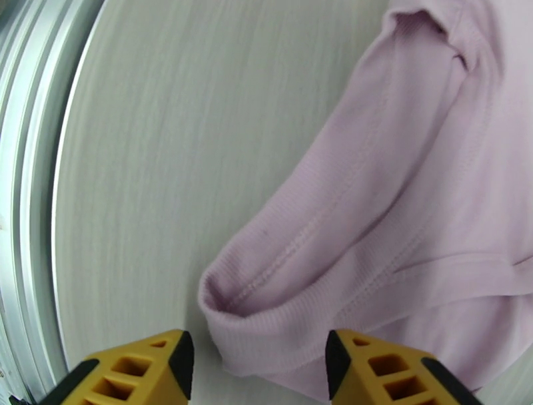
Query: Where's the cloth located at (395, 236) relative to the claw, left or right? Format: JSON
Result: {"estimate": "right"}
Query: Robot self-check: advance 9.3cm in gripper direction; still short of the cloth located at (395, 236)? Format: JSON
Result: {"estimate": false}
